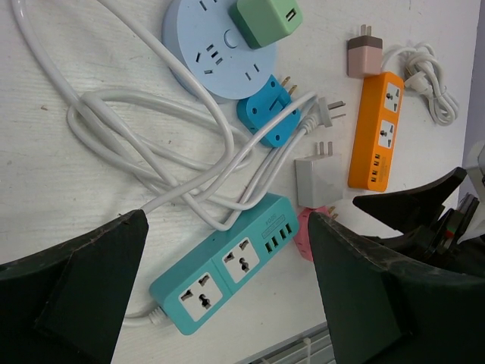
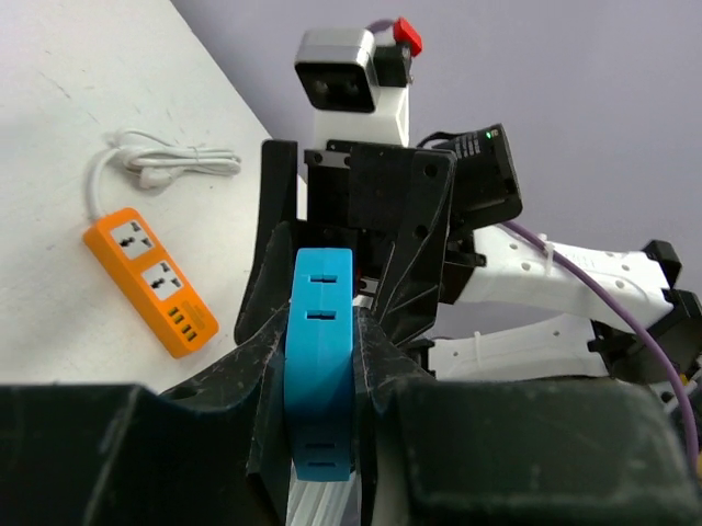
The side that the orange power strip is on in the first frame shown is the right.
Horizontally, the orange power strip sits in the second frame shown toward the left.
